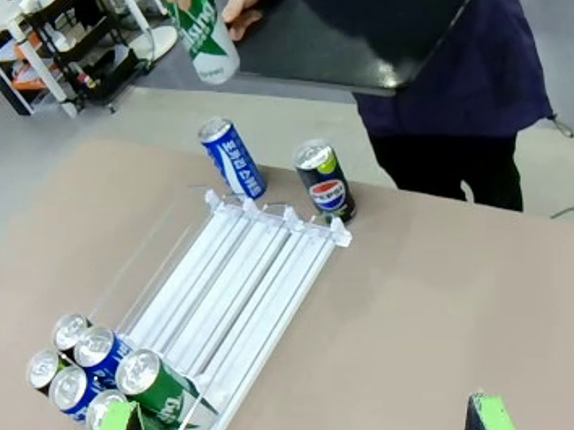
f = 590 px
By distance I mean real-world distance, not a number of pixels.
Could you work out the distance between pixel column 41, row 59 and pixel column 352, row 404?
Around 296.4 centimeters.
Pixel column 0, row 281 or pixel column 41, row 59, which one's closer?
It's pixel column 0, row 281.
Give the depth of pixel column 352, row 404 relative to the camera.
About 60.8 centimeters.
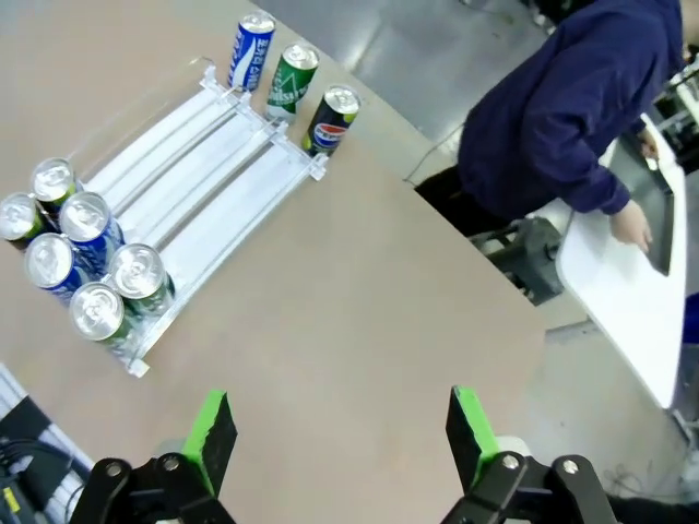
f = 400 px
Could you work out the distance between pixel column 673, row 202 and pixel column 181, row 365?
Around 149.9 centimeters.
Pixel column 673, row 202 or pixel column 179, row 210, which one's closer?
It's pixel column 179, row 210.
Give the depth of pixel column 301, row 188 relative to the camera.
About 55.3 centimeters.
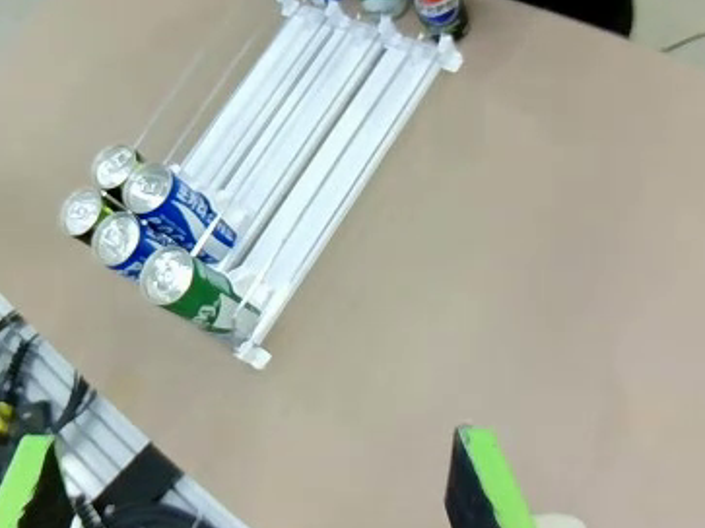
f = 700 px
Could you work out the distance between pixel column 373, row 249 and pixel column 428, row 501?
Around 24.0 centimeters.
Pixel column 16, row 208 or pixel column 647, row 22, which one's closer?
It's pixel column 16, row 208.
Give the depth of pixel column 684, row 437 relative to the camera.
About 52.5 centimeters.
